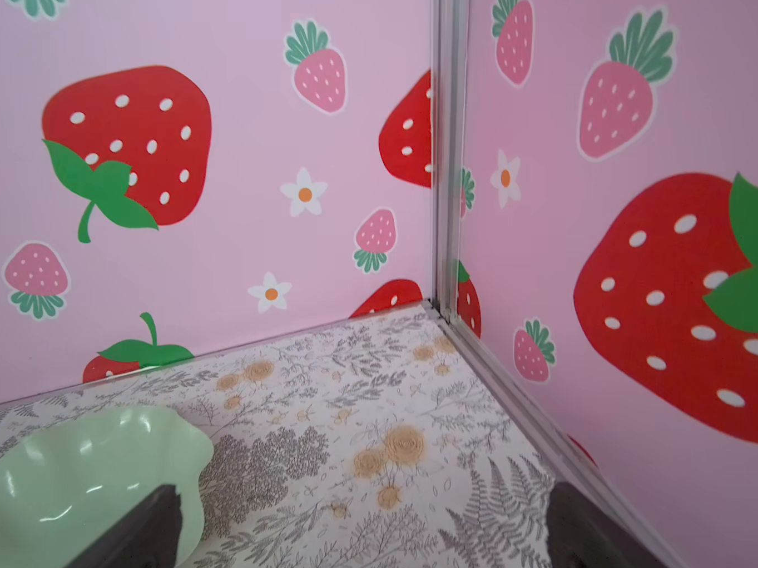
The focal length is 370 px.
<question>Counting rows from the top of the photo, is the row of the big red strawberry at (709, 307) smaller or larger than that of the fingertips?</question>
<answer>The row number is smaller for the big red strawberry at (709, 307).</answer>
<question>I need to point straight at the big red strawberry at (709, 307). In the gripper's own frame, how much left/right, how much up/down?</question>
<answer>Aligning the claw with the big red strawberry at (709, 307) in the tool frame takes 9.2 in to the right and 1.3 in down.</answer>
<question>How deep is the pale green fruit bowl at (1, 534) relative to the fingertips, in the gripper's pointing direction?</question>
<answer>Only counting the approach direction, the pale green fruit bowl is forward of the fingertip plane by 5.4 in.</answer>
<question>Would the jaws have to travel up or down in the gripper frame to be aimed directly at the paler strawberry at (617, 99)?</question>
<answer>To aim directly at the paler strawberry at (617, 99), the end effector must shift, in its own frame, up.</answer>
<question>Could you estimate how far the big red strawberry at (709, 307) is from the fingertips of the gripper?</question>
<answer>Measured at the fingertips, my distance to the big red strawberry at (709, 307) is 11.0 in.</answer>
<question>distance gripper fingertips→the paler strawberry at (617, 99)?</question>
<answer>The paler strawberry at (617, 99) lies roughly 12.9 in from the fingertips.</answer>
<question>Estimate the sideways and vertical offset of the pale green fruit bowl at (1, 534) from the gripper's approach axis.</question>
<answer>The sideways and vertical offset from the gripper's axis to the pale green fruit bowl at (1, 534) is 12.0 in to the left and 8.9 in down.</answer>
